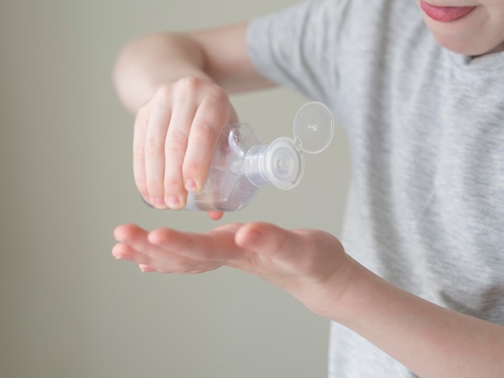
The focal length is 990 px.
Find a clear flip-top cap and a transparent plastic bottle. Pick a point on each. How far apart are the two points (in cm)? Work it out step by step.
Clear flip-top cap: pixel (302, 141), depth ~ 54.0 cm
Transparent plastic bottle: pixel (260, 160), depth ~ 52.6 cm
Difference across the image ~ 2.5 cm
Depth difference = 54.0 - 52.6 = 1.4 cm
Distance = sqrt(difference across the image**2 + depth difference**2) = sqrt(2.5**2 + 1.4**2) = 2.9 cm
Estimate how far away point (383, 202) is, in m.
0.687
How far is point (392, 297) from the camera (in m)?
0.501
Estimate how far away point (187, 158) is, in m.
0.535
